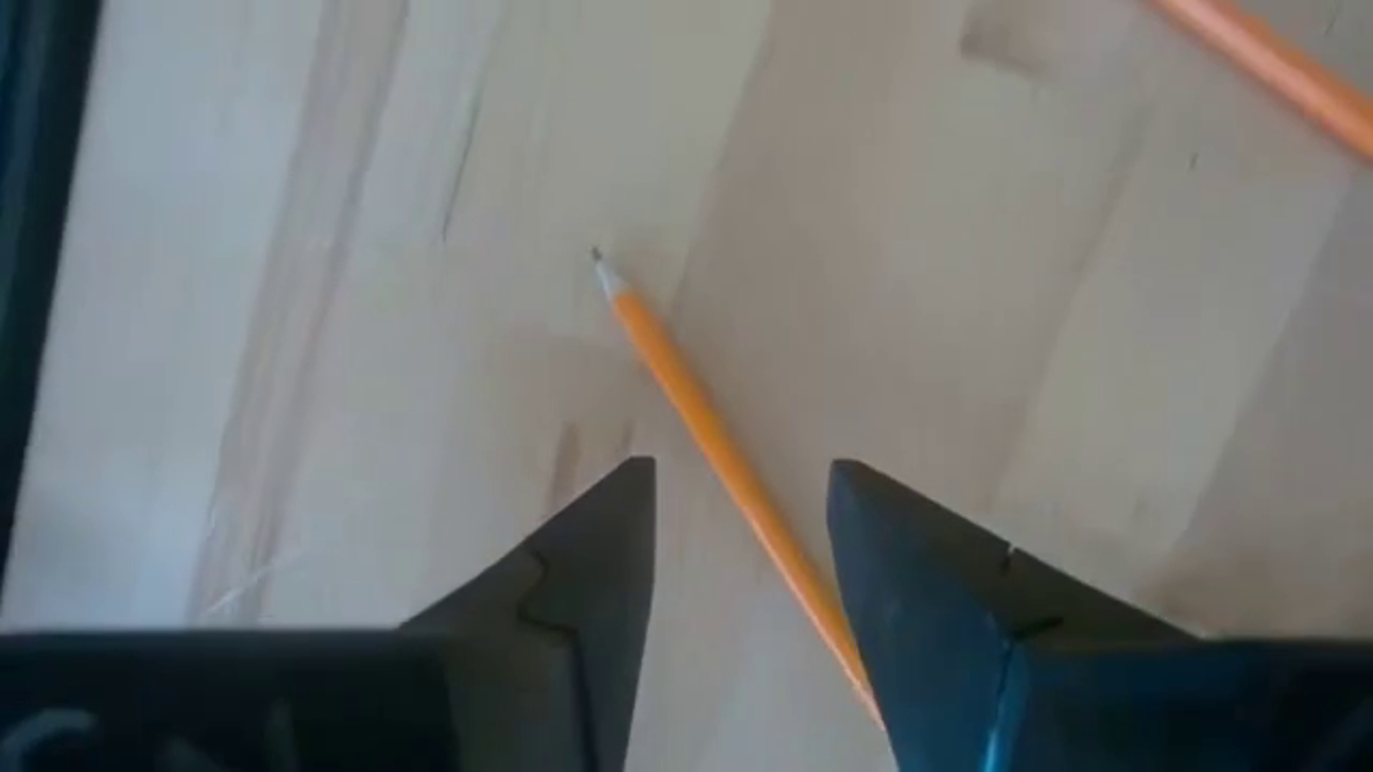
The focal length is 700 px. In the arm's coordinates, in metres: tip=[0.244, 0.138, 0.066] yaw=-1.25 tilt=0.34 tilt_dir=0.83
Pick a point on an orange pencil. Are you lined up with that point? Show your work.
Orange pencil: at (709, 455)
Where the gripper would land: (773, 444)
Offset right in the picture ≈ -0.015 m
Offset up in the picture ≈ -0.002 m
Picture right, in the arm's axes = (cos(yaw), sin(yaw)) = (cos(-1.25), sin(-1.25)) = (0.315, -0.949)
Picture up, in the arm's axes = (-sin(yaw), cos(yaw)) = (0.949, 0.315)
Move = offset right × picture right + offset up × picture up = -0.015 × (0.315, -0.949) + (-0.002) × (0.949, 0.315) = (-0.007, 0.014) m
Goal = tip + move = (0.244, 0.138) + (-0.007, 0.014) = (0.237, 0.152) m
Distance to move = √((-0.007)² + 0.014²) = 0.016 m
Lined up (within 0.02 m)? 0.016 < 0.02, so yes
